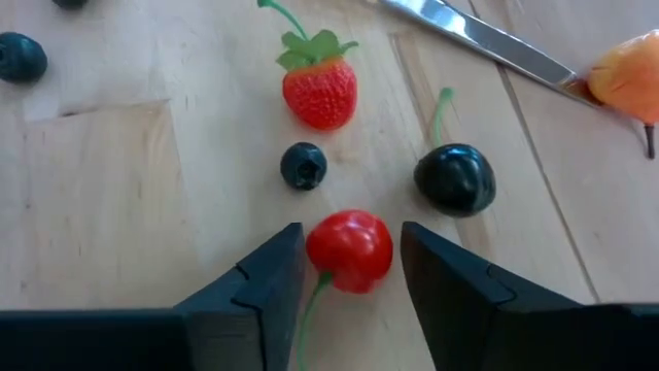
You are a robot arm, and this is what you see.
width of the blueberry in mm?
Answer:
Looks like 15 mm.
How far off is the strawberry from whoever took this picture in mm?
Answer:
Its depth is about 107 mm.
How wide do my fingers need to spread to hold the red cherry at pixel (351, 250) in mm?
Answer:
Somewhere near 25 mm.
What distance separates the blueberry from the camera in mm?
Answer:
Looks like 106 mm.
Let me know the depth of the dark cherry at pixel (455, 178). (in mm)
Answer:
Around 104 mm.
